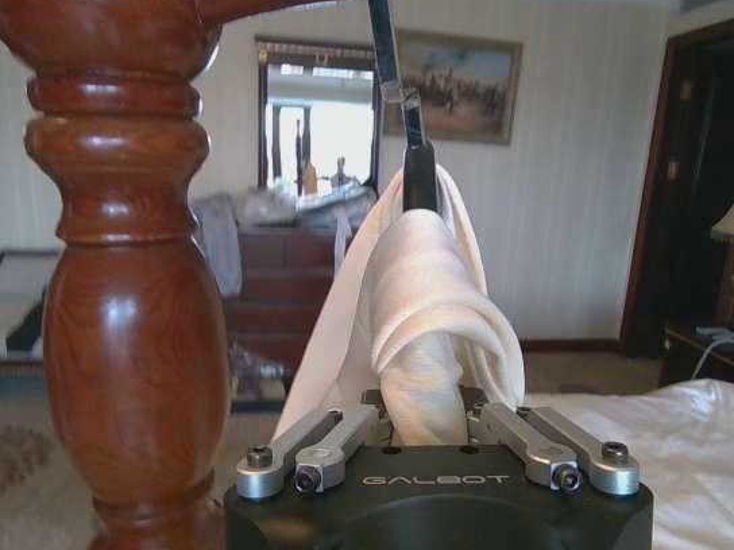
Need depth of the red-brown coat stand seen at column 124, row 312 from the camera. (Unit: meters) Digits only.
0.23
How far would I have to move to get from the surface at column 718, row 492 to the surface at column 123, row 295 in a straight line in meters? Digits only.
1.35
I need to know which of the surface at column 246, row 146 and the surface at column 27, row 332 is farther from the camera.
surface at column 246, row 146
